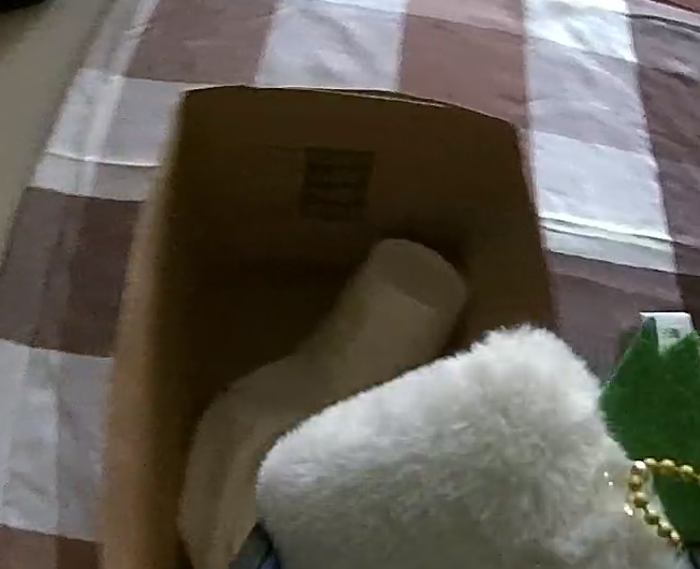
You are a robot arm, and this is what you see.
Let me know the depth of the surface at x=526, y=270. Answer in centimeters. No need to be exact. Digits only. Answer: 26
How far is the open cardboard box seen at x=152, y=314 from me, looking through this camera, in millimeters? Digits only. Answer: 249
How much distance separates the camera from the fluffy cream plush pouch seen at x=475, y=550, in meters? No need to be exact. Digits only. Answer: 0.09
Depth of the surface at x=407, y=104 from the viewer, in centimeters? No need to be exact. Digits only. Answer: 27
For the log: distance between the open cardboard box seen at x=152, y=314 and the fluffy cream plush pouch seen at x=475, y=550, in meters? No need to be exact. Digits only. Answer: 0.19
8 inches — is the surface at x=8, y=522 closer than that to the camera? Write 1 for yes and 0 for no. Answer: 0
